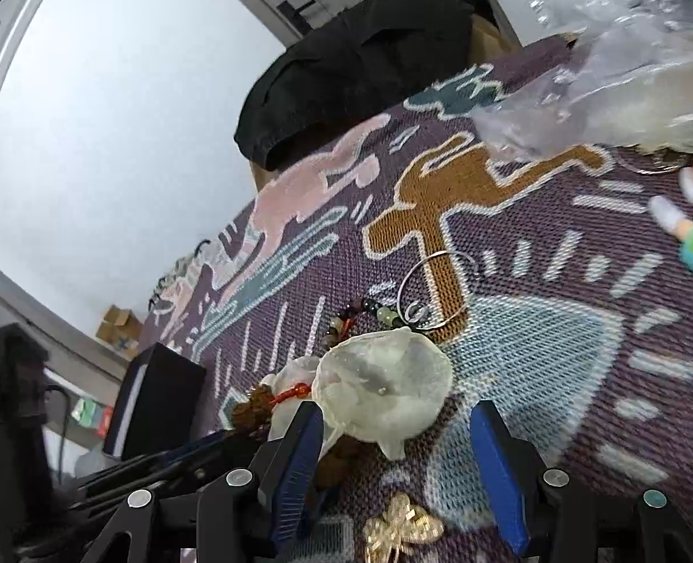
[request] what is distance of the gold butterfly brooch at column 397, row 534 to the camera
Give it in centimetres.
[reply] The camera is 11.4 centimetres from the gold butterfly brooch at column 397, row 534.
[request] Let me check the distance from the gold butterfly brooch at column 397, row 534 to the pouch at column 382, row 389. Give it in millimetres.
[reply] It's about 63 millimetres.
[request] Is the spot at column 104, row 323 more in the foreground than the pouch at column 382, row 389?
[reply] no
